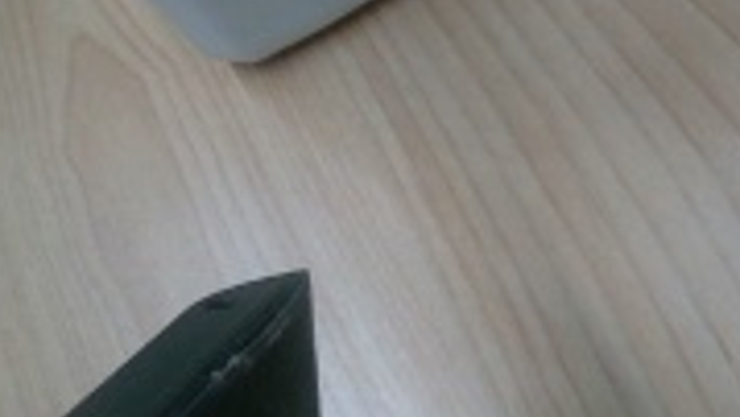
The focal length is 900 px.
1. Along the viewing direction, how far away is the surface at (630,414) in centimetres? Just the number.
14.9
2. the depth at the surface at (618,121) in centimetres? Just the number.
17.5
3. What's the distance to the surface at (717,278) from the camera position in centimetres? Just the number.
15.4
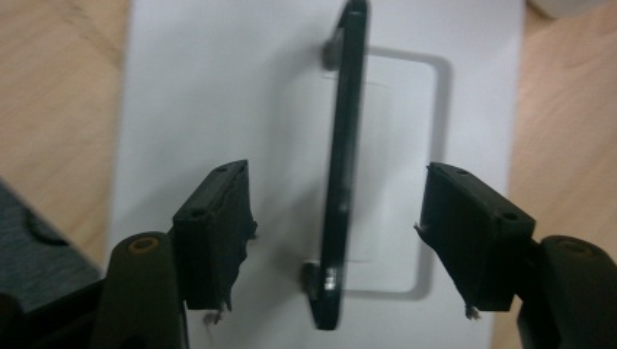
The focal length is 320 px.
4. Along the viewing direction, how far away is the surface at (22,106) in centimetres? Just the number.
15.4
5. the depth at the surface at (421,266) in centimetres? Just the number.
14.9
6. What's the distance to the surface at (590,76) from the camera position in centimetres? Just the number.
17.7
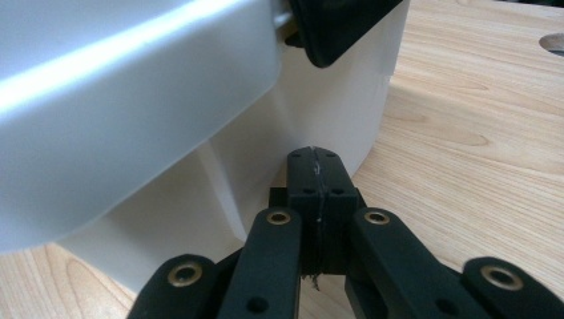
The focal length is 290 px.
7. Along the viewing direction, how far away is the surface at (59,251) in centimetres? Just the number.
17.1
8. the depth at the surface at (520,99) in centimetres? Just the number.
21.9
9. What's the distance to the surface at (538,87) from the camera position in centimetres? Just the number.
22.6
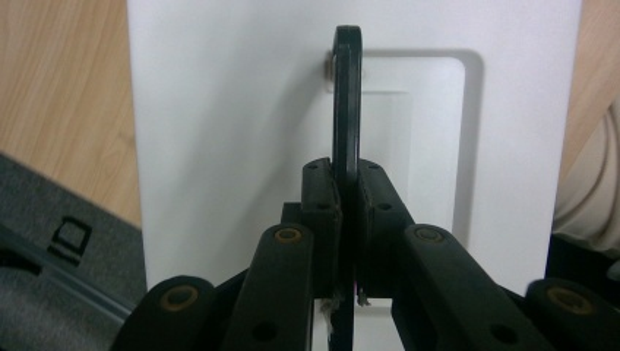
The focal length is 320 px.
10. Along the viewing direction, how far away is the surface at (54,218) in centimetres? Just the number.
109.0
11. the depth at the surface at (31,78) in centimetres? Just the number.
34.1
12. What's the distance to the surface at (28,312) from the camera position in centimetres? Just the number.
111.2
